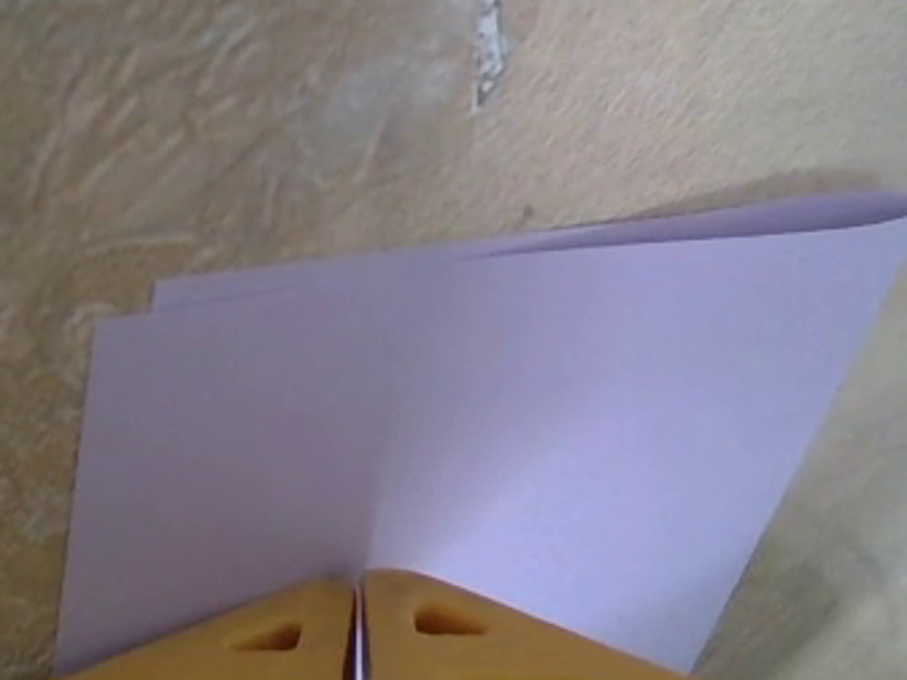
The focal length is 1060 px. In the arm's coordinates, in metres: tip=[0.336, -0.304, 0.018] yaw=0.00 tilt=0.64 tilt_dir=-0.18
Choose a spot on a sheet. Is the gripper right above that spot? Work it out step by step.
Sheet: pixel (487, 416)
Where the gripper would land: (346, 614)
Error right in the picture ≈ 0.014 m
Error up in the picture ≈ 0.017 m
Picture right, in the arm's axes = (cos(yaw), sin(yaw)) = (cos(0.00), sin(0.00)) = (1.000, 0.000)
Picture up, in the arm's axes = (-sin(yaw), cos(yaw)) = (0.000, 1.000)
Move = error right × picture right + error up × picture up = 0.014 × (1.000, 0.000) + 0.017 × (0.000, 1.000) = (0.014, 0.017) m
Goal = tip + move = (0.336, -0.304) + (0.014, 0.017) = (0.350, -0.287) m
Distance to move = √(0.014² + 0.017²) = 0.022 m
Lined up (within 0.02 m)? 0.022 ≥ 0.02, so no
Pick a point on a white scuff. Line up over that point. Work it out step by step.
White scuff: pixel (484, 25)
Where the gripper would land: (346, 614)
Error right in the picture ≈ 0.009 m
Error up in the picture ≈ 0.054 m
Picture right, in the arm's axes = (cos(yaw), sin(yaw)) = (cos(0.00), sin(0.00)) = (1.000, 0.000)
Picture up, in the arm's axes = (-sin(yaw), cos(yaw)) = (0.000, 1.000)
Move = error right × picture right + error up × picture up = 0.009 × (1.000, 0.000) + 0.054 × (0.000, 1.000) = (0.009, 0.054) m
Goal = tip + move = (0.336, -0.304) + (0.009, 0.054) = (0.345, -0.250) m
Distance to move = √(0.009² + 0.054²) = 0.055 m
Lined up before moving (within 0.02 m)? 0.055 ≥ 0.02, so no
